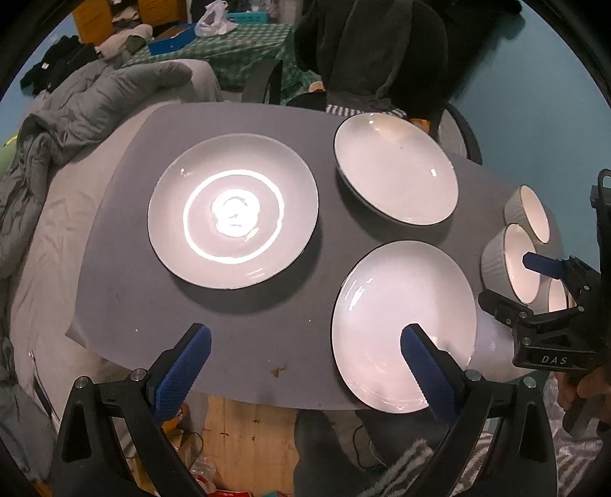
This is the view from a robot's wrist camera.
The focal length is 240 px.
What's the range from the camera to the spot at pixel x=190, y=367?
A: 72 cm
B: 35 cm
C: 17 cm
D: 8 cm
D
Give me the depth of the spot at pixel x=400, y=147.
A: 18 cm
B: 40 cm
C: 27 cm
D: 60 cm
C
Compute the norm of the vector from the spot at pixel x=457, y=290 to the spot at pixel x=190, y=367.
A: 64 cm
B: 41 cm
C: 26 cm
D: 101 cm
C
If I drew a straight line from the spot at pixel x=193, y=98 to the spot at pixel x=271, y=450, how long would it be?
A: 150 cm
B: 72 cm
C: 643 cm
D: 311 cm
A
